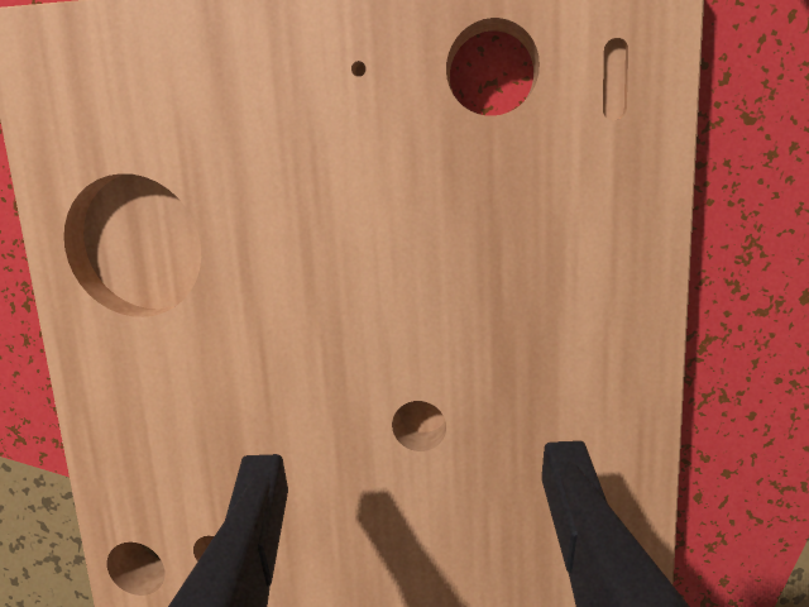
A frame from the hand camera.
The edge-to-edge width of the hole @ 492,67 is 2.4 cm.
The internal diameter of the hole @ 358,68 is 0.4 cm.
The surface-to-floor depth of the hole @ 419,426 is 1.4 cm.
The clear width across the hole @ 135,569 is 2.1 cm.
